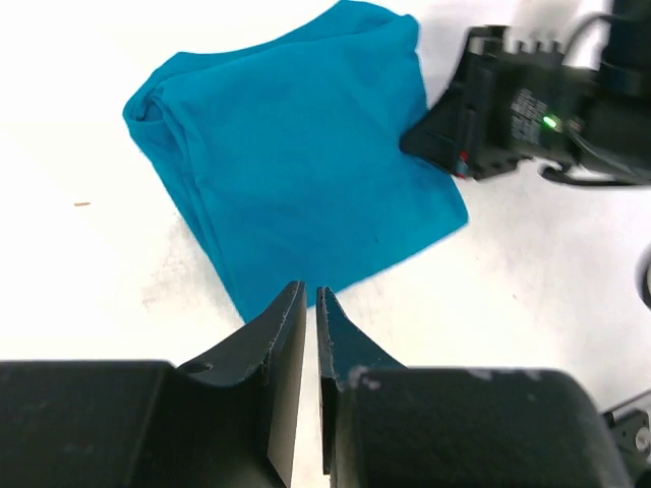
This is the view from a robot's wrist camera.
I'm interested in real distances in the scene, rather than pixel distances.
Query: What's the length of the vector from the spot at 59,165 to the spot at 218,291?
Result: Approximately 14.5 cm.
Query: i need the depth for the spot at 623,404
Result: I'd say 51.5 cm.
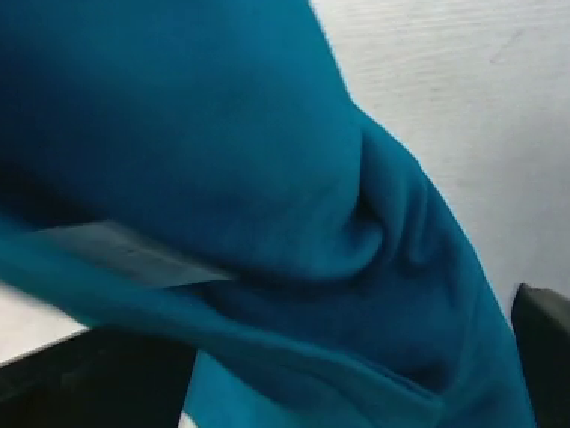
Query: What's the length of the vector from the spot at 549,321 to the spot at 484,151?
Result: Approximately 19.9 cm.
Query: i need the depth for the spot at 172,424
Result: I'd say 12.8 cm.
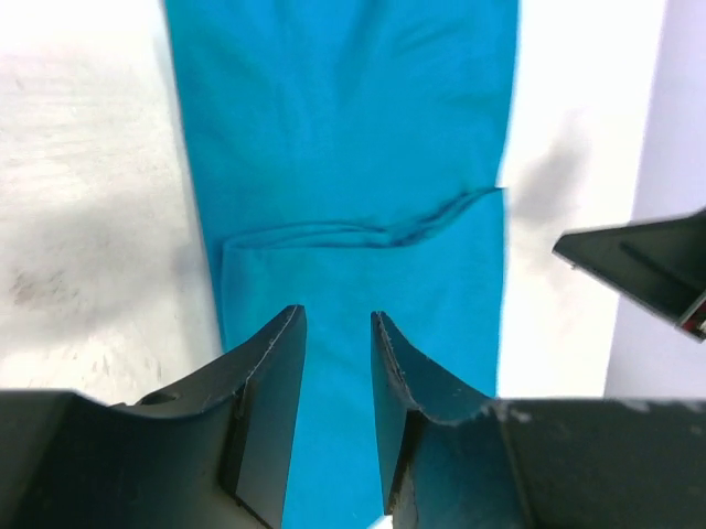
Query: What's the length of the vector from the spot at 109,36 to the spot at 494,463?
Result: Approximately 16.9 cm.
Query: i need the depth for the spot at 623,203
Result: I'd say 51.3 cm.
